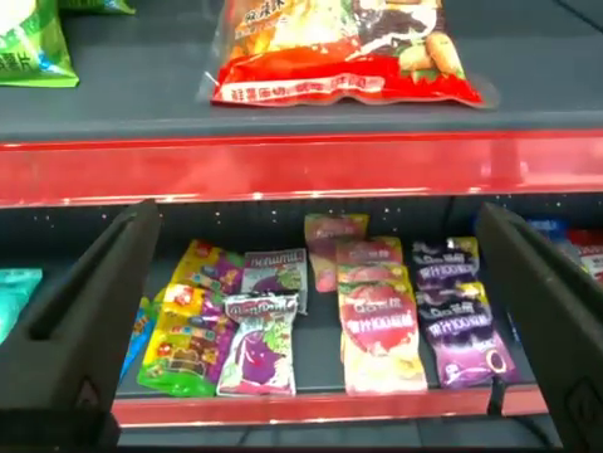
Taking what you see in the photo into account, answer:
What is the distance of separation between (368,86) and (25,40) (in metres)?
0.238

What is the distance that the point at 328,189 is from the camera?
26.0cm

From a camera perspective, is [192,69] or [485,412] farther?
[485,412]

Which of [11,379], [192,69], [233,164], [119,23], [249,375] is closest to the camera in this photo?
[11,379]

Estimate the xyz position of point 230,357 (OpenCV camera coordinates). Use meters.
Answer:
(-0.098, 0.181, 0.567)

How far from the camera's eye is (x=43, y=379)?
6.9 cm

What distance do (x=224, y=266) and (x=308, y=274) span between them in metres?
0.140

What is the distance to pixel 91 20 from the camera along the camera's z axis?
0.392 meters

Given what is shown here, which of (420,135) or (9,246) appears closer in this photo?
(420,135)

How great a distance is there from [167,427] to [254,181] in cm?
49.5

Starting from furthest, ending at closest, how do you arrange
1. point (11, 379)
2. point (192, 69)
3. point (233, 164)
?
point (192, 69)
point (233, 164)
point (11, 379)

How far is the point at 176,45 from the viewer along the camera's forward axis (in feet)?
1.125

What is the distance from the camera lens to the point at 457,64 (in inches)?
10.48

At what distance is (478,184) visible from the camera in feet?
0.861

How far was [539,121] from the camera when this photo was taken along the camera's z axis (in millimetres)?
262

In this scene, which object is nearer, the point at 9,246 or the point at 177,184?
the point at 177,184

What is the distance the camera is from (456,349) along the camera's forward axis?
591mm

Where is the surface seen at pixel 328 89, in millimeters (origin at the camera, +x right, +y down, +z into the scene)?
(17, -87, 266)

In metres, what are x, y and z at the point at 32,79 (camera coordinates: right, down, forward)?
(-0.196, -0.107, 0.296)

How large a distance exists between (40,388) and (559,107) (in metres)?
0.318

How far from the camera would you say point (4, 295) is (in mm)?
620

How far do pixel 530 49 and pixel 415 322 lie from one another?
386mm

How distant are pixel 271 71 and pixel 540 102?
0.590 ft
